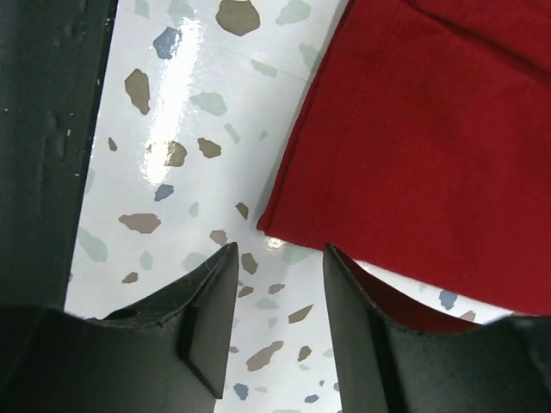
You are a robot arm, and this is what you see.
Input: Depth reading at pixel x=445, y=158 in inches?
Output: 6.9
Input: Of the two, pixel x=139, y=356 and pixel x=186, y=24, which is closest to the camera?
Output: pixel x=139, y=356
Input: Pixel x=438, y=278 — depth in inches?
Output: 7.9
